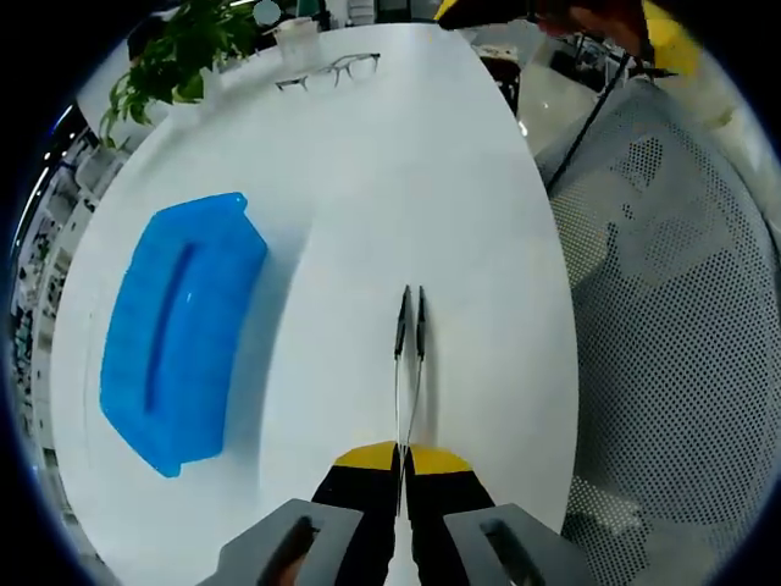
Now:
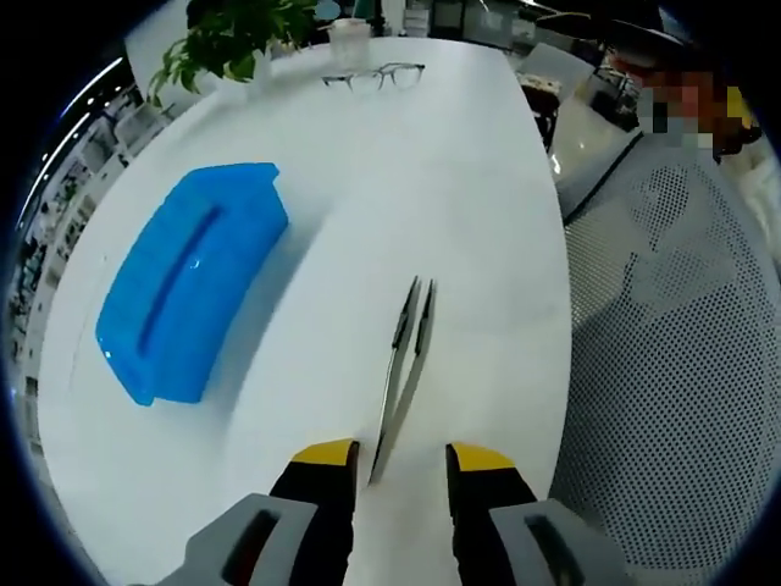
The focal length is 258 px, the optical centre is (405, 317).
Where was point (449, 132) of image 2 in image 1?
[414, 119]
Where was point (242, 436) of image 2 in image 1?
[271, 471]
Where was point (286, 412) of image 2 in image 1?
[309, 440]
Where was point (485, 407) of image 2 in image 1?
[498, 399]
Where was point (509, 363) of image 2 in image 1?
[515, 352]
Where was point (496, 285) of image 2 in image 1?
[490, 275]
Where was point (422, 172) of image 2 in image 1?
[395, 168]
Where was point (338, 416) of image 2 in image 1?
[361, 435]
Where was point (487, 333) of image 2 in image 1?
[489, 327]
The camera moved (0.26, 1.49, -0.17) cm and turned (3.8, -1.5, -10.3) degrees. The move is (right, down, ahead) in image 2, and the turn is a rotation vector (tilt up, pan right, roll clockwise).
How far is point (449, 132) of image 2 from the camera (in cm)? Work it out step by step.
Same point in image 1: (414, 119)
Lens distortion: too large to triangulate
Estimated depth ≈ 22.8 cm
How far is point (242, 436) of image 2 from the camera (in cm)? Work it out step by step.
Same point in image 1: (271, 471)
Lens distortion: too large to triangulate
Estimated depth ≈ 11.8 cm
